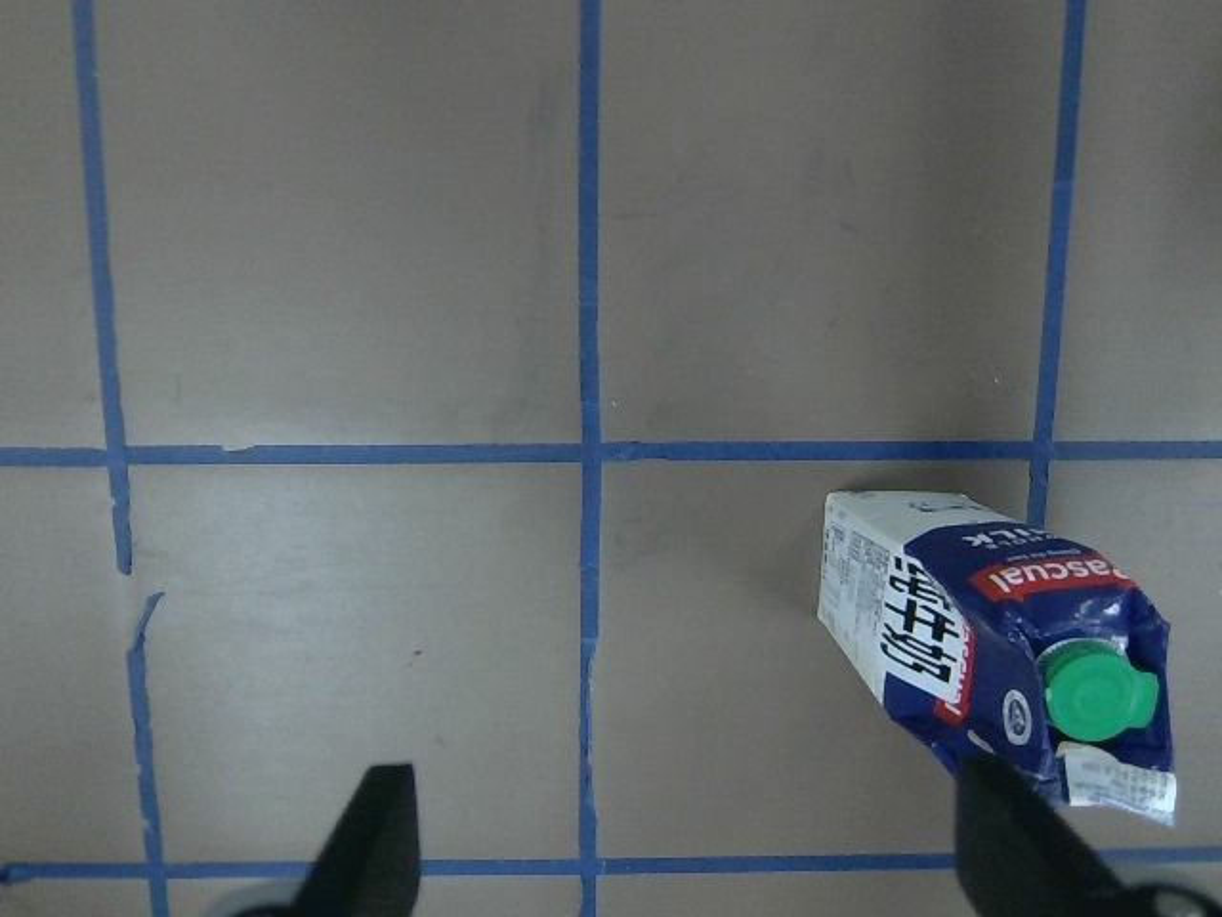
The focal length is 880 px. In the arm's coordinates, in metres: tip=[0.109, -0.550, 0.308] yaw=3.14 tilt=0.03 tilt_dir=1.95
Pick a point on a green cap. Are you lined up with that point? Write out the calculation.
Green cap: at (1096, 696)
Where the gripper would land: (634, 500)
Gap right in the image ≈ 0.144 m
Gap up in the image ≈ -0.036 m
Image right, in the arm's axes = (cos(yaw), sin(yaw)) = (cos(3.14), sin(3.14)) = (-1.000, 0.002)
Image up, in the arm's axes = (-sin(yaw), cos(yaw)) = (-0.002, -1.000)
Move = gap right × image right + gap up × image up = 0.144 × (-1.000, 0.002) + (-0.036) × (-0.002, -1.000) = (-0.144, 0.036) m
New position = tip + move = (0.109, -0.550) + (-0.144, 0.036) = (-0.035, -0.514) m
Length of the move = √((-0.144)² + 0.036²) = 0.148 m
Lined up (within 0.02 m)? 0.148 ≥ 0.02, so no
